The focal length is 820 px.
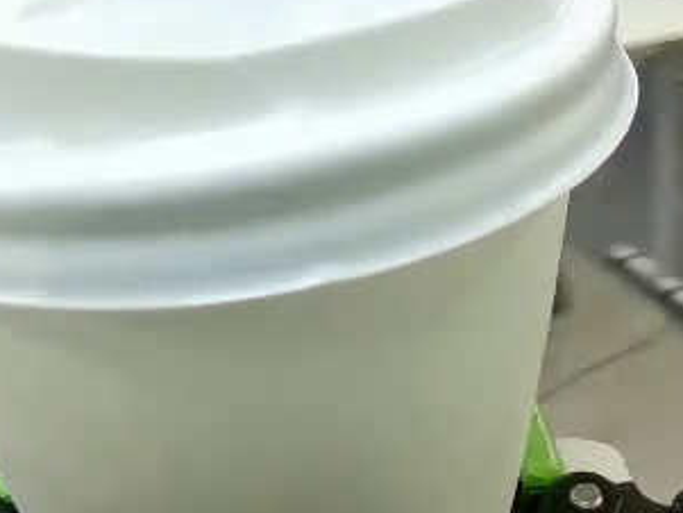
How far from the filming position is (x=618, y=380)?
2.161m

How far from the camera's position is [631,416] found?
6.660 feet

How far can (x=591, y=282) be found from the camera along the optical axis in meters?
2.609

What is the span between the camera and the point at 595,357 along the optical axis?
226.7 cm

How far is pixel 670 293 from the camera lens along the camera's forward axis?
2.382m
